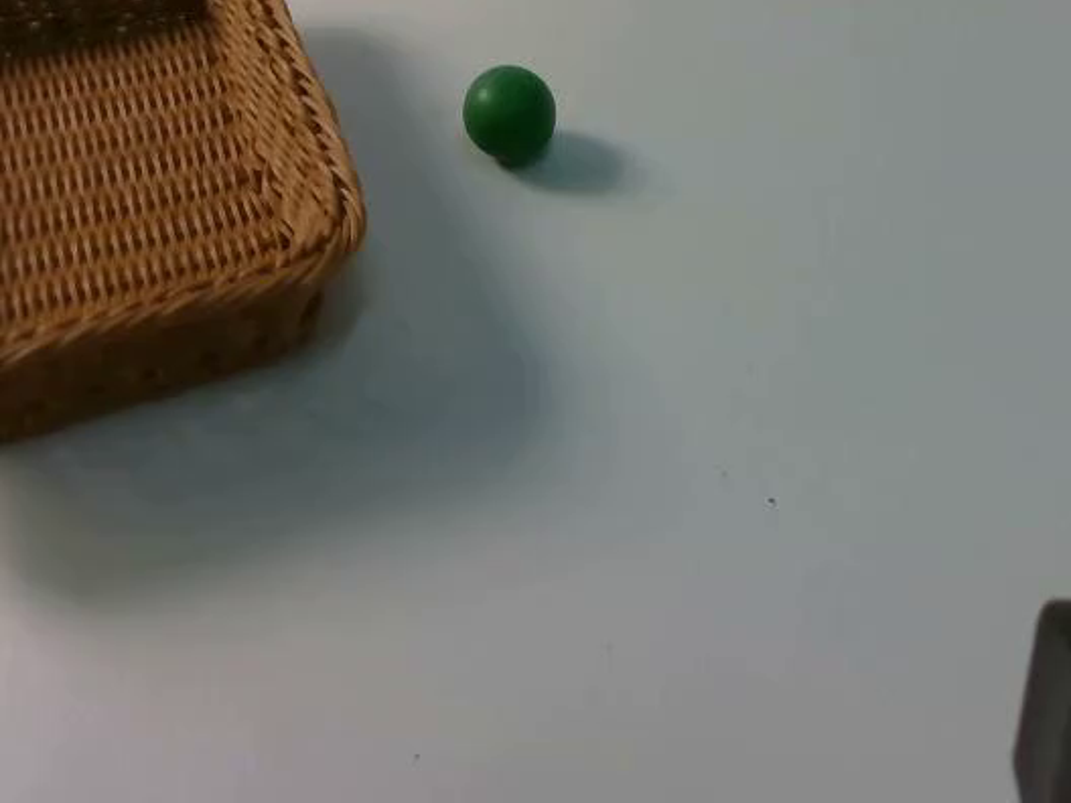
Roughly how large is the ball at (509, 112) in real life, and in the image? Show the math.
True span ≈ 4.2 cm
Opposite edges: (471, 87), (549, 139)
Apparent span = √((549 − 471)² + (139 − 87)²) = 94 px
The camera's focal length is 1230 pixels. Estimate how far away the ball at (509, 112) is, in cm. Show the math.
Distance from the camera = focal length × true span / apparent span = 1230 × 4.2 / 94 = 55.0 cm
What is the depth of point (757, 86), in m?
0.631
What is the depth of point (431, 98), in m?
0.619
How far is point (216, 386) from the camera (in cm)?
49.3
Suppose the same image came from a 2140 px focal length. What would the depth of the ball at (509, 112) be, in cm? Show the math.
Distance from the camera = focal length × true span / apparent span = 2140 × 4.2 / 94 = 95.6 cm
